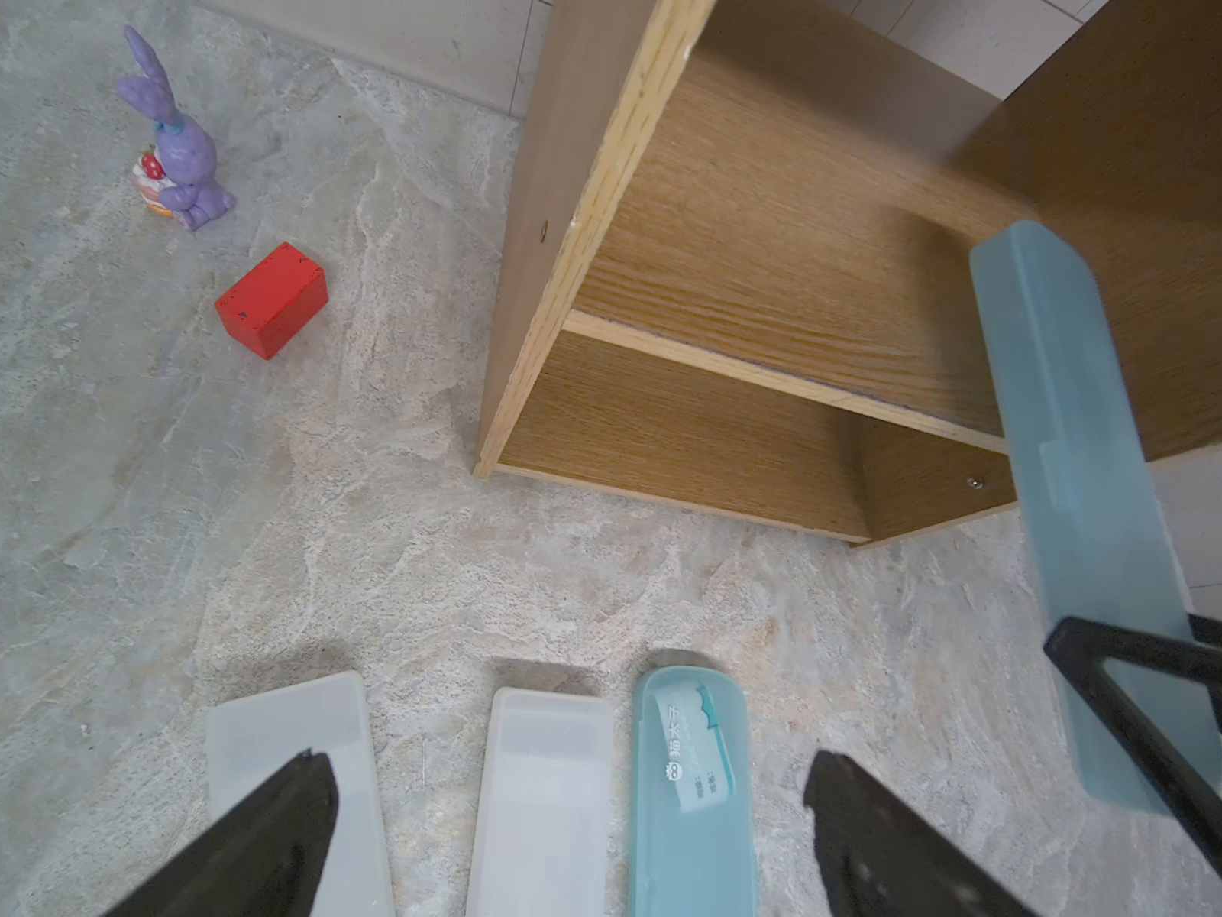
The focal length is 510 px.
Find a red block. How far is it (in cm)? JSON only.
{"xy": [281, 294], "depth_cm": 29.7}
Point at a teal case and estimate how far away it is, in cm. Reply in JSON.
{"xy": [693, 861], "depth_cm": 28.9}
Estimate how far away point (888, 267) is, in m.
0.246
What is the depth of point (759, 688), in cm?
35.2
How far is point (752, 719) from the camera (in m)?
0.343
